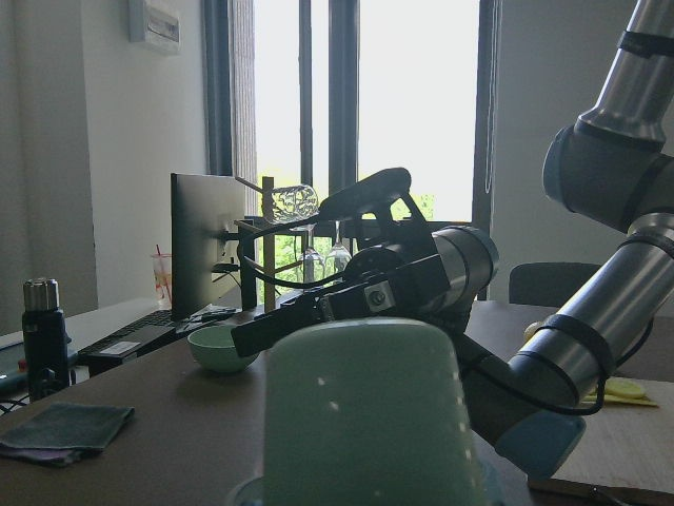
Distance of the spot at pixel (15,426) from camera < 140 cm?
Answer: Yes.
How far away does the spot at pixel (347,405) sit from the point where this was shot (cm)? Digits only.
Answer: 8.4
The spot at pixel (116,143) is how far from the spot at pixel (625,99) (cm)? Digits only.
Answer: 234.1
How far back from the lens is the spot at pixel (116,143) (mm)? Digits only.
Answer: 2407
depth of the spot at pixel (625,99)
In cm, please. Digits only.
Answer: 59.4
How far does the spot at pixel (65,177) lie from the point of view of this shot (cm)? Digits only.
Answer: 229.1
